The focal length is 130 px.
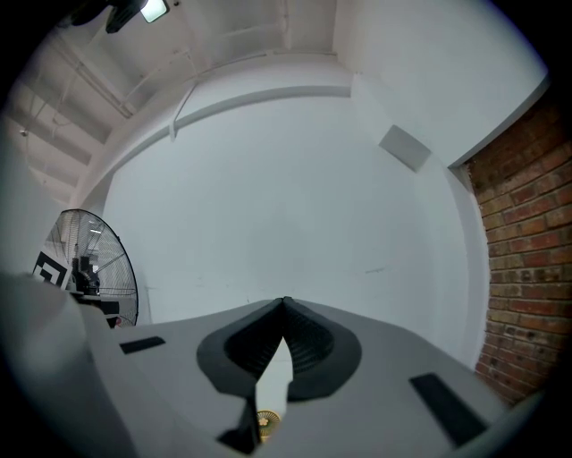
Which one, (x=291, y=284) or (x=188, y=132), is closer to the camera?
(x=291, y=284)

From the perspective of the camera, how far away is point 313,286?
0.426m

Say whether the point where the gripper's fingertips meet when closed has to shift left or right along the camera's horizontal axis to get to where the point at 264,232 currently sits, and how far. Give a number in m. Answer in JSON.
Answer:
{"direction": "left", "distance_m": 0.072}

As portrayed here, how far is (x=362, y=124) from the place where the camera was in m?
0.554

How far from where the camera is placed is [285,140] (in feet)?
1.823

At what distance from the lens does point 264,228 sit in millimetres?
480

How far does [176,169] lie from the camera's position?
22.99 inches

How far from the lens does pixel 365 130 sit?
0.545 m

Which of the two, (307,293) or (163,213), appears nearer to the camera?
(307,293)

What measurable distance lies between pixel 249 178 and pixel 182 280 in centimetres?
50.9

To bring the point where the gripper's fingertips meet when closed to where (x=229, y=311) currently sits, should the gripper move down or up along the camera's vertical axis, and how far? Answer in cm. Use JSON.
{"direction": "down", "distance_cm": 23.1}

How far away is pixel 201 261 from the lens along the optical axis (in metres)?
0.473

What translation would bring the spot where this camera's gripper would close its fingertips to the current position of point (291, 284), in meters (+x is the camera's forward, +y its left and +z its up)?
(0.326, -0.025, -0.123)

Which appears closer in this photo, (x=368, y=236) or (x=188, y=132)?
(x=368, y=236)

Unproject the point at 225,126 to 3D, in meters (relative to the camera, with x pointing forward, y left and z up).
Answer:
(0.614, 0.344, 0.598)

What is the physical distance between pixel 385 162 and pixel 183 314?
111.2 centimetres

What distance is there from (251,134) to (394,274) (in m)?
0.878

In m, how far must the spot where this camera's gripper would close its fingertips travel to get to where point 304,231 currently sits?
0.371

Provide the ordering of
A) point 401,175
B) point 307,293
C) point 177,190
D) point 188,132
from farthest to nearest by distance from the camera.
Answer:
point 188,132 > point 177,190 > point 401,175 > point 307,293

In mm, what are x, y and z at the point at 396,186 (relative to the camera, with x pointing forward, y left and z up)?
(475, -476, 198)

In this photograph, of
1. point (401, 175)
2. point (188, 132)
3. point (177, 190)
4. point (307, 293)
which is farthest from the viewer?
point (188, 132)

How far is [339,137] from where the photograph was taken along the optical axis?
1.780 ft

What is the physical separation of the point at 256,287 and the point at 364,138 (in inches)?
32.35

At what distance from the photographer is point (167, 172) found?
0.589 meters

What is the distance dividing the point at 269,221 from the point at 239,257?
0.547 ft

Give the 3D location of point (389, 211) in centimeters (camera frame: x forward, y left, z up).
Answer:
(45.7, -40.7, 8.1)

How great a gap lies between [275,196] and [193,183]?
0.415 metres
